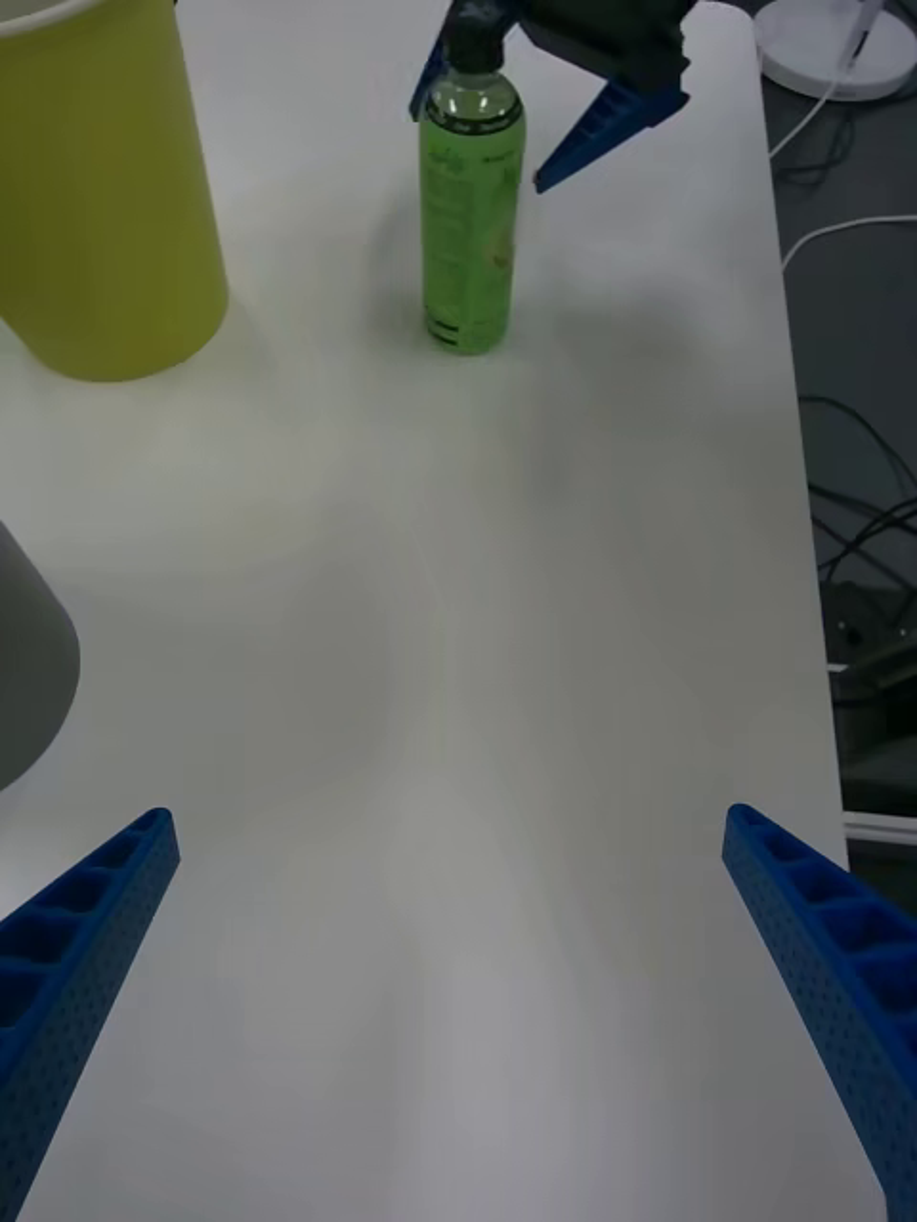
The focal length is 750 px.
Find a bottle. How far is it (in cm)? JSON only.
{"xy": [469, 210], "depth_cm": 42.7}
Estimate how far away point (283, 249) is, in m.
0.588
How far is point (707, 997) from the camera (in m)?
0.349
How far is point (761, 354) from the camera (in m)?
0.525
